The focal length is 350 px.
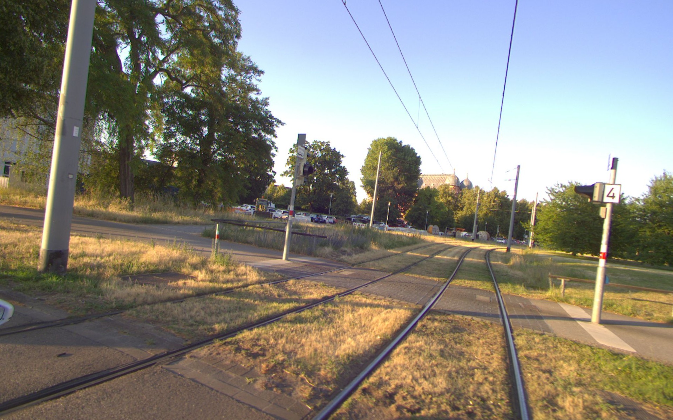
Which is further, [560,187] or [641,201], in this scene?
[560,187]

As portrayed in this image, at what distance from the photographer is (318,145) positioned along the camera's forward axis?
6959 centimetres

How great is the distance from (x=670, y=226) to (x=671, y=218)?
1.73 m

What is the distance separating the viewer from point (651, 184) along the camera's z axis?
1392 inches

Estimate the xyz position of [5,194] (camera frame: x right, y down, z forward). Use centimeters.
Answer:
(-1581, -112, 1643)

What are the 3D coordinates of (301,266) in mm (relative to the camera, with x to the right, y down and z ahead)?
(-1028, 1296, 9848)

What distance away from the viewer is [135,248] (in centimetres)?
800

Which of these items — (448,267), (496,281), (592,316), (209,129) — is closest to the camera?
(592,316)

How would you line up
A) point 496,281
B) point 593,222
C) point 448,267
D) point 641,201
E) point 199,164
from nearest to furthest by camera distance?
point 496,281 → point 448,267 → point 199,164 → point 641,201 → point 593,222

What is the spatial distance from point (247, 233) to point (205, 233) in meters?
1.64

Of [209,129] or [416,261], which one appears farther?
[209,129]

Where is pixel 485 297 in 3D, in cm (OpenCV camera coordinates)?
(380, 195, 893)

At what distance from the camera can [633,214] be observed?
120 ft

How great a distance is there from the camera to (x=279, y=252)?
39.9 feet

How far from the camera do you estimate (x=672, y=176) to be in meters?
34.7

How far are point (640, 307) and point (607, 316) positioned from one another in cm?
227

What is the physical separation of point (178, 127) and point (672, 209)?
4193 cm

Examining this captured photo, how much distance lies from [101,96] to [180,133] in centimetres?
957

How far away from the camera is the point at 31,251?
20.4 ft

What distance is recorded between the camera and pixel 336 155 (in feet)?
233

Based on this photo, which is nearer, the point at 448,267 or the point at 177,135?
the point at 448,267

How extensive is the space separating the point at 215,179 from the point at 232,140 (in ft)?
13.7

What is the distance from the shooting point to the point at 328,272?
31.8 ft
